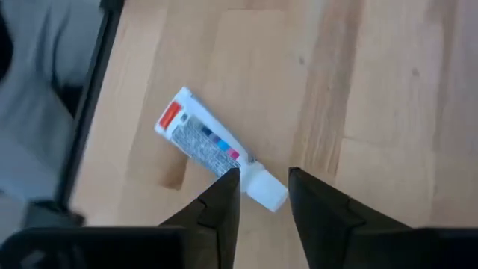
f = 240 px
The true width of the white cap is 22 mm.
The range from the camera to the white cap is 132 mm.
